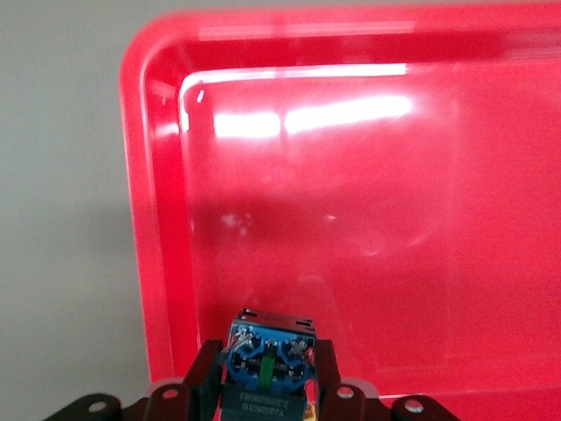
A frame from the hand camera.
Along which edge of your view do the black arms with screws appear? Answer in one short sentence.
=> They appear along the bottom edge.
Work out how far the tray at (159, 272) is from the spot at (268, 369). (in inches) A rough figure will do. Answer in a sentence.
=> It comes to 4 in.
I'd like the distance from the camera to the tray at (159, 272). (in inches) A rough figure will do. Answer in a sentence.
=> It's about 8 in away.
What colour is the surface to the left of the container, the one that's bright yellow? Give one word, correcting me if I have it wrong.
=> Grey
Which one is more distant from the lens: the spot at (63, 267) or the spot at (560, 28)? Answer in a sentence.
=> The farther one is the spot at (63, 267).
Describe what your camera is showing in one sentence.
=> A shiny red plastic container with a rounded corner sits on a plain grey surface, with black arms and a blue and green electronic part at the bottom of the view.
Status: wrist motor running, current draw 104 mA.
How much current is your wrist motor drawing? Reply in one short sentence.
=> My wrist motor is drawing 104 mA.
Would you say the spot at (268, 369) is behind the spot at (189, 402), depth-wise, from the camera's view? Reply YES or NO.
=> YES
